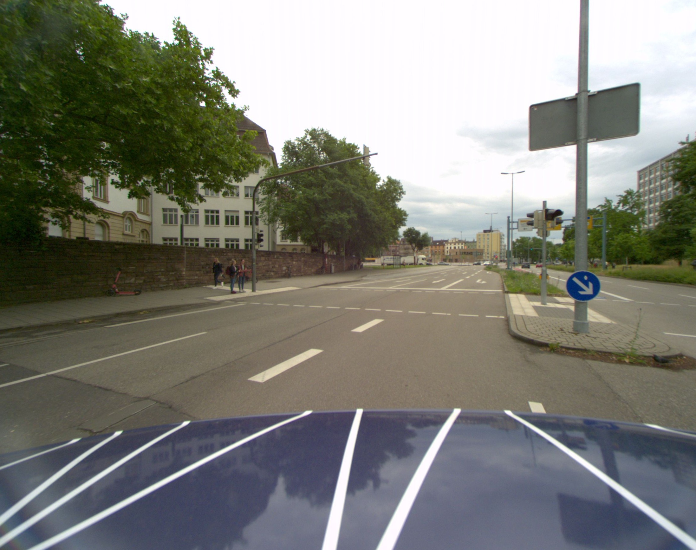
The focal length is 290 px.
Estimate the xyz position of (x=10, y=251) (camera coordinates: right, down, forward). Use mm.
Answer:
(-10949, -790, 9860)

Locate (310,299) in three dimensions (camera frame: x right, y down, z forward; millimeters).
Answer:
(-1674, 1089, 13240)

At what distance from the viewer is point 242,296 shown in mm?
14493

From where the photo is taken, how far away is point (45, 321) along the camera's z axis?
856 cm

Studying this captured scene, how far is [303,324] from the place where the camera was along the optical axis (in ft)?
25.8

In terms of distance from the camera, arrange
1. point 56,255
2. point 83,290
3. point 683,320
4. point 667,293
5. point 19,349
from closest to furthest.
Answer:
point 19,349, point 683,320, point 56,255, point 83,290, point 667,293

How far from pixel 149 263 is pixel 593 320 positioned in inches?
684

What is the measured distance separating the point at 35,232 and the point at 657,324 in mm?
19256

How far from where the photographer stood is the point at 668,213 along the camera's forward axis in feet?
132

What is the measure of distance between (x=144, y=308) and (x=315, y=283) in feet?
36.2

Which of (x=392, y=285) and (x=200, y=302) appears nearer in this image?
(x=200, y=302)

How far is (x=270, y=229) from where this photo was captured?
36.9 m

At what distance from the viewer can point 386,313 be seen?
9.18 metres

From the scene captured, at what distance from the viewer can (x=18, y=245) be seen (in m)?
10.0

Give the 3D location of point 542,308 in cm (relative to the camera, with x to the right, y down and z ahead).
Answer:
(644, 109, 929)

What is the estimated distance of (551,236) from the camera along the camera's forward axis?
9009 mm

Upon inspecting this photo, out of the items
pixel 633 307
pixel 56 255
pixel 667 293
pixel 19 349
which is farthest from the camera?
pixel 667 293

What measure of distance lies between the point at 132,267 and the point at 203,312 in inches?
209

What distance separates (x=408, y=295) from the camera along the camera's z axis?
13365mm

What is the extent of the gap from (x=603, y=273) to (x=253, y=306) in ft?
131

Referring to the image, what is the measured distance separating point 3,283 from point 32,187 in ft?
24.0

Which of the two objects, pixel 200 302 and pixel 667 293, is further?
pixel 667 293
